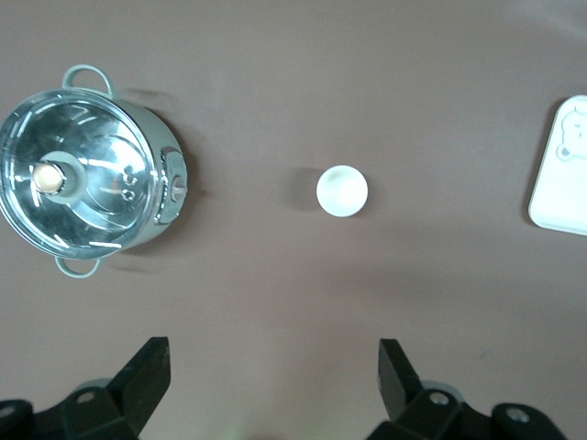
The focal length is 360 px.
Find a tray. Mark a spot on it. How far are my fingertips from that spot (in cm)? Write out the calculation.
Where the fingertips would meet: pixel (274, 358), depth ≈ 16.4 cm
Tray: pixel (561, 165), depth ≈ 59.7 cm
Forward = object depth - fingertip depth = 59.7 - 16.4 = 43.3 cm
Right of the fingertips ≈ 46.0 cm
Down from the fingertips ≈ -16.2 cm
Distance = √(forward² + right² + down²) = √(43.3² + 46.0² + (-16.2)²) = 65.2 cm
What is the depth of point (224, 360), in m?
0.679
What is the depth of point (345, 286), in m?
0.648
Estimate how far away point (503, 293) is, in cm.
63.9
